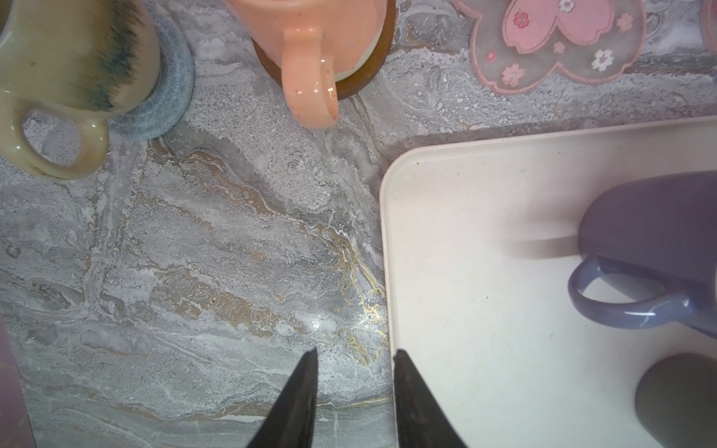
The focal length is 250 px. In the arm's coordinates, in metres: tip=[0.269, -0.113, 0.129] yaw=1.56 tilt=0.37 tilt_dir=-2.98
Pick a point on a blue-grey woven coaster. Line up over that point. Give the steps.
Blue-grey woven coaster: at (167, 100)
Where the gripper would land: (362, 269)
Gap right in the picture ≈ -0.157 m
Gap up in the picture ≈ 0.130 m
Picture right, in the arm's axes = (cos(yaw), sin(yaw)) = (cos(1.56), sin(1.56)) = (0.011, 1.000)
Picture up, in the arm's axes = (-sin(yaw), cos(yaw)) = (-1.000, 0.011)
Move = gap right × picture right + gap up × picture up = -0.157 × (0.011, 1.000) + 0.130 × (-1.000, 0.011) = (-0.132, -0.156) m
Goal = tip + move = (0.269, -0.113) + (-0.132, -0.156) = (0.137, -0.269) m
Length of the move = √((-0.132)² + (-0.156)²) = 0.204 m
Lined up before the move (within 0.02 m)? 0.204 ≥ 0.02, so no
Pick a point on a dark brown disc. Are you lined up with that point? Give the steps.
Dark brown disc: at (361, 77)
Where the gripper would land: (362, 269)
Gap right in the picture ≈ -0.001 m
Gap up in the picture ≈ 0.140 m
Picture right, in the arm's axes = (cos(yaw), sin(yaw)) = (cos(1.56), sin(1.56)) = (0.011, 1.000)
Picture up, in the arm's axes = (-sin(yaw), cos(yaw)) = (-1.000, 0.011)
Move = gap right × picture right + gap up × picture up = -0.001 × (0.011, 1.000) + 0.140 × (-1.000, 0.011) = (-0.140, 0.001) m
Goal = tip + move = (0.269, -0.113) + (-0.140, 0.001) = (0.129, -0.112) m
Length of the move = √((-0.140)² + 0.001²) = 0.140 m
Lined up (within 0.02 m)? 0.140 ≥ 0.02, so no
